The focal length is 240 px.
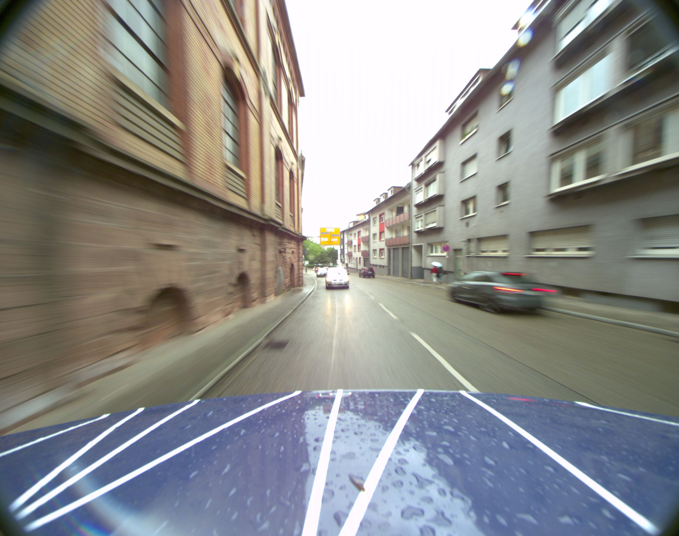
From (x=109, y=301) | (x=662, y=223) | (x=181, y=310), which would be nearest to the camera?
(x=109, y=301)

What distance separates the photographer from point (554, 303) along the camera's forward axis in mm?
6223

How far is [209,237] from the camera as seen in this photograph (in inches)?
227

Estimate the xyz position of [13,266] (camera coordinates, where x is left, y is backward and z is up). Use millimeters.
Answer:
(2958, -2157, 36)

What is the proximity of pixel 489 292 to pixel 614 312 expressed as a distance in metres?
4.11

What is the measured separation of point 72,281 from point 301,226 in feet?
51.4

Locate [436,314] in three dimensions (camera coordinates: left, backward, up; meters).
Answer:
(-3.23, -8.10, -1.48)

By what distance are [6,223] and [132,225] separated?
156cm

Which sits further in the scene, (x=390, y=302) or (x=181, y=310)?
(x=390, y=302)

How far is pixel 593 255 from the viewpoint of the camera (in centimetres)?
863

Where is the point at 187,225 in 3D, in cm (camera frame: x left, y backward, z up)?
(317, -494, 93)

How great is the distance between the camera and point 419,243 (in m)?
25.3

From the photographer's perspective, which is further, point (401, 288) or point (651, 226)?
point (401, 288)

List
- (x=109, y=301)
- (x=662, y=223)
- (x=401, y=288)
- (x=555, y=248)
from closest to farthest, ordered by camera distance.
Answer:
(x=109, y=301)
(x=662, y=223)
(x=555, y=248)
(x=401, y=288)

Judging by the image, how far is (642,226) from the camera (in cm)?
739

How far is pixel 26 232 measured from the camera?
7.39 ft

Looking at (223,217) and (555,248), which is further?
(555,248)

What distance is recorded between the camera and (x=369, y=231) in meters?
47.2

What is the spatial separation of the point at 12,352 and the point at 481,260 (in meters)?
17.8

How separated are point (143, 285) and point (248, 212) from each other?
4763mm

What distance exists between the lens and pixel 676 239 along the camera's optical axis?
667 cm

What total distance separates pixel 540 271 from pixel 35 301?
1484 cm

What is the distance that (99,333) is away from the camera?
3.12 meters
